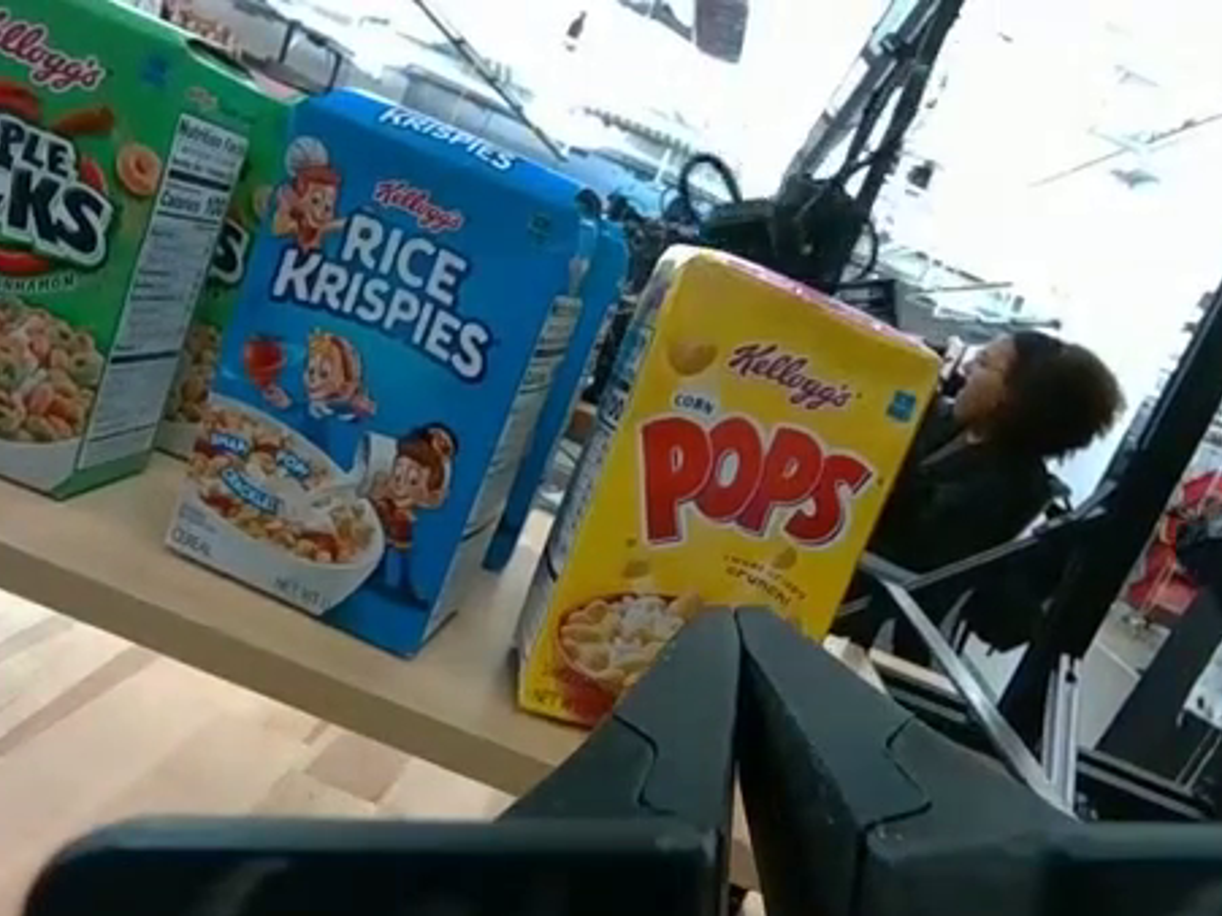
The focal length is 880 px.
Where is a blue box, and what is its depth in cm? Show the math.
Position in the image: (405, 313)
Edges: (310, 612), (461, 134)
Span in the image = sqrt((461 - 310)**2 + (612 - 134)**2) = 501 px
Real span ~ 12.6 cm
Distance from the camera = focal length * real span / span in the image = 880 * 12.6 / 501 = 22.1 cm
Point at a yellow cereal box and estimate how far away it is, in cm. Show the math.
Position in the image: (768, 394)
Edges: (579, 460), (848, 577)
Span in the image = sqrt((848 - 579)**2 + (577 - 460)**2) = 293 px
Real span ~ 7.8 cm
Distance from the camera = focal length * real span / span in the image = 880 * 7.8 / 293 = 23.4 cm
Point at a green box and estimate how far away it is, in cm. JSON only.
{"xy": [50, 123], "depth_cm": 21.5}
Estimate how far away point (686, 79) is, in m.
4.36
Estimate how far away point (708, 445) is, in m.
0.22
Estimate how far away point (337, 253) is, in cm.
21.4
